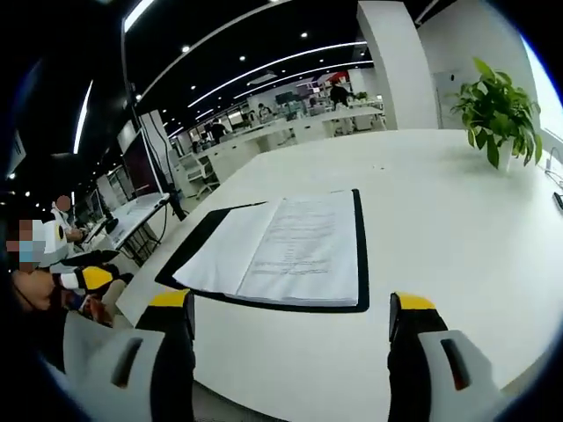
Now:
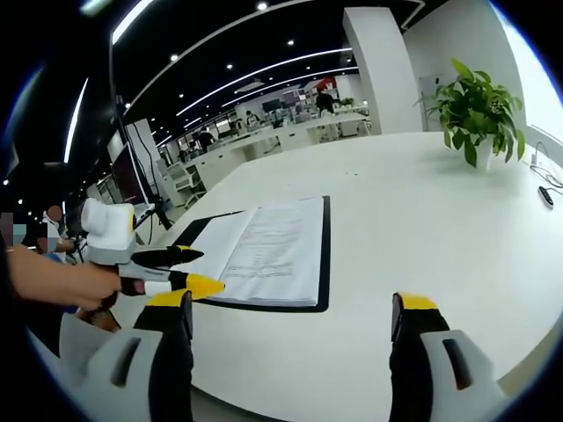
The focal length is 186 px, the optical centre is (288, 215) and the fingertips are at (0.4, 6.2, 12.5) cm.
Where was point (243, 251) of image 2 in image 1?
[270, 245]
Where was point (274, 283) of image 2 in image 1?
[310, 281]
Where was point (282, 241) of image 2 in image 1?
[314, 235]
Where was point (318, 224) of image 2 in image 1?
[350, 219]
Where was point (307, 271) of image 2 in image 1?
[345, 269]
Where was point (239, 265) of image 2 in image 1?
[268, 261]
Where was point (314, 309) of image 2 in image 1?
[354, 310]
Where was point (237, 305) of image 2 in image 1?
[269, 305]
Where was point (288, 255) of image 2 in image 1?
[323, 251]
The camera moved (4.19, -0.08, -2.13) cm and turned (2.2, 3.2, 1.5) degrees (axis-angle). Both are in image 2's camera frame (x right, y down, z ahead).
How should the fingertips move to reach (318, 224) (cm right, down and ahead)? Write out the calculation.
Match in image 1: (350, 219)
Lens distortion: too large to triangulate
Depth ≈ 37.8 cm
Right of the camera ≈ 5.9 cm
Down from the camera ≈ 1.9 cm
Offset = (right, down, depth) - fingertips = (5.9, 1.9, 37.8) - (0.4, 6.2, 12.5) = (5.5, -4.3, 25.3) cm
Between the fingers? no
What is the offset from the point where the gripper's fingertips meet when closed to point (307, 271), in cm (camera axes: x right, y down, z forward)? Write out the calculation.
Match in image 1: (345, 269)
Lens distortion: too large to triangulate
Depth ≈ 27.7 cm
Right of the camera ≈ 2.8 cm
Down from the camera ≈ 8.7 cm
Offset = (right, down, depth) - fingertips = (2.8, 8.7, 27.7) - (0.4, 6.2, 12.5) = (2.4, 2.5, 15.2) cm
Between the fingers? no
